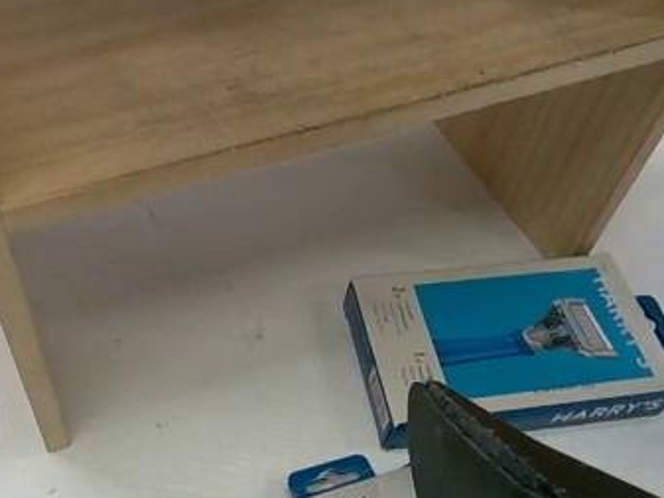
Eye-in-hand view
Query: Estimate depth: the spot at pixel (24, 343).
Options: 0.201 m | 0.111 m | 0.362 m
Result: 0.362 m
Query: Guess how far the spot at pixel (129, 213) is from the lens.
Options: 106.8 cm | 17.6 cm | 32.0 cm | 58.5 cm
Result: 58.5 cm
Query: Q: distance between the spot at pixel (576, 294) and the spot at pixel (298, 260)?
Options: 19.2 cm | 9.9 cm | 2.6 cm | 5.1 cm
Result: 19.2 cm
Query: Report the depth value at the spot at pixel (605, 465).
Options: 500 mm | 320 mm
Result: 500 mm
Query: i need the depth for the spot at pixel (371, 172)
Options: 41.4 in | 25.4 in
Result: 25.4 in
